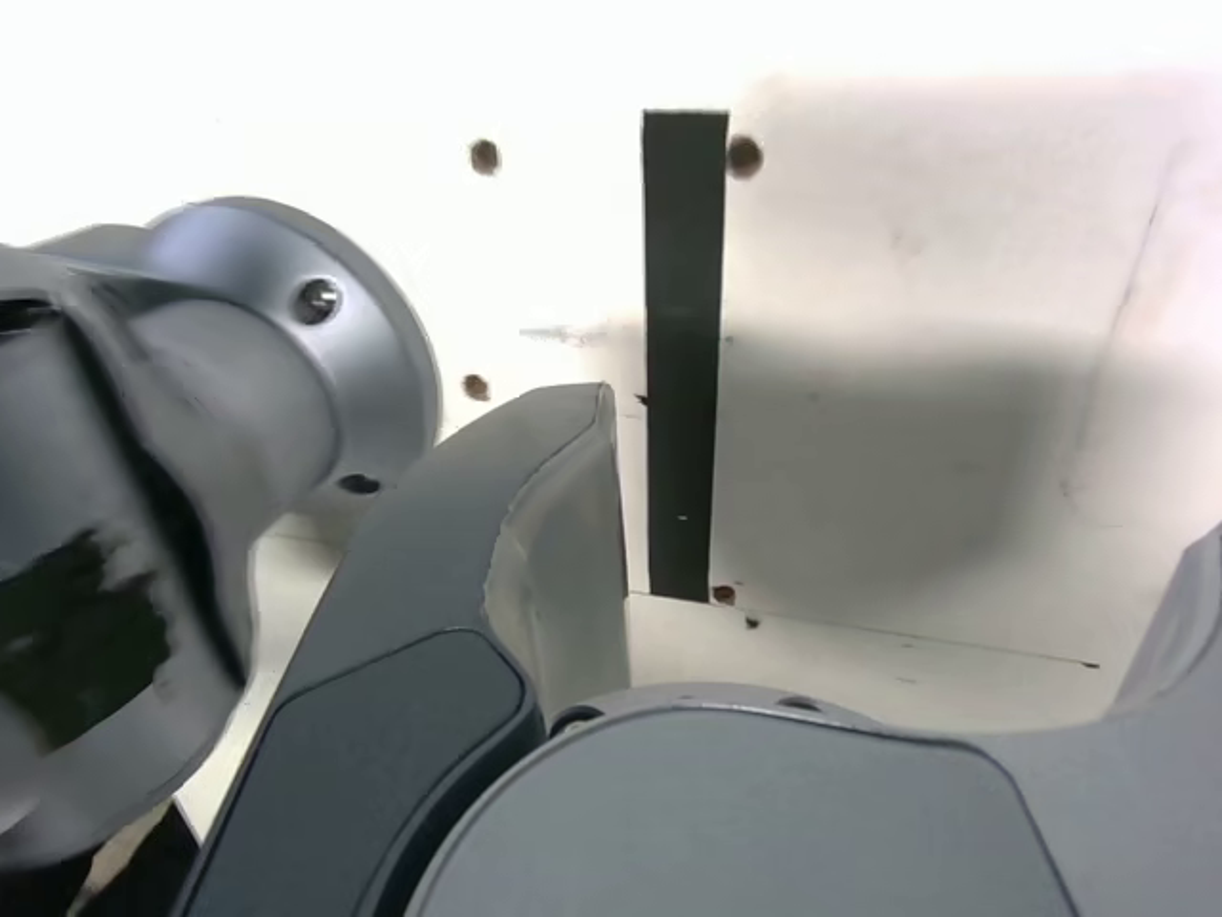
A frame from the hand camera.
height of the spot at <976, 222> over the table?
Measured up from the table, the spot at <976, 222> is at 0.0 centimeters.

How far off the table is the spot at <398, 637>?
Relative to the table, the height of the spot at <398, 637> is 13.8 centimeters.

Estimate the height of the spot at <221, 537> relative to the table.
Measured up from the table, the spot at <221, 537> is at 7.7 centimeters.

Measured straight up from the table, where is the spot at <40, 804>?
Measured up from the table, the spot at <40, 804> is at 13.0 centimeters.

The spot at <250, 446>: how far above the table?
Measured up from the table, the spot at <250, 446> is at 5.6 centimeters.

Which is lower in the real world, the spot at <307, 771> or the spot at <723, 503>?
The one that's lower is the spot at <723, 503>.

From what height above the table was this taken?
The camera is 18.4 centimeters above the table.

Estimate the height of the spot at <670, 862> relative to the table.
The spot at <670, 862> is 15.6 centimeters above the table.

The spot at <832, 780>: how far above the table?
Relative to the table, the height of the spot at <832, 780> is 14.8 centimeters.

